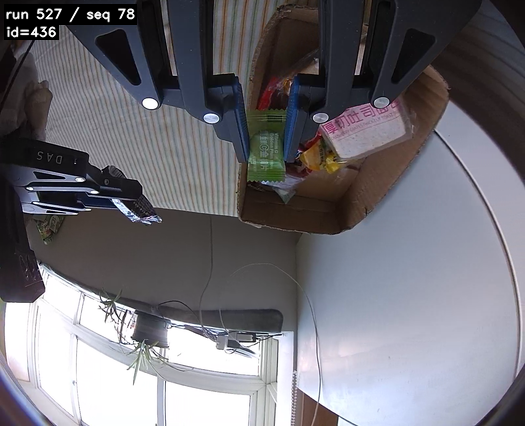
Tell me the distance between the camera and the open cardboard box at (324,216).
About 12.0 inches.
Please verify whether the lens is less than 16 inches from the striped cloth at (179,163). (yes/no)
Yes.
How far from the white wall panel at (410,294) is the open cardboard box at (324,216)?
About 7.0 inches.
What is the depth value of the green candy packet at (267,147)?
About 4.6 inches.
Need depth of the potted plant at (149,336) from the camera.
About 19.3 inches.
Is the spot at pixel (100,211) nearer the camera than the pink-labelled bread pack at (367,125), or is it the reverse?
The pink-labelled bread pack at (367,125).
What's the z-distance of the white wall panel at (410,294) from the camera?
About 6.2 inches.
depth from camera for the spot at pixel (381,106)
About 2.6 inches.
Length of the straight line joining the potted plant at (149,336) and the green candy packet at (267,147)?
About 28.0 inches.
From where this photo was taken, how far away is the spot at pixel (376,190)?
About 9.0 inches.
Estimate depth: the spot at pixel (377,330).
About 7.7 inches.
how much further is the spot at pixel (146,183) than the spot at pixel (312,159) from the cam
About 3.2 inches.
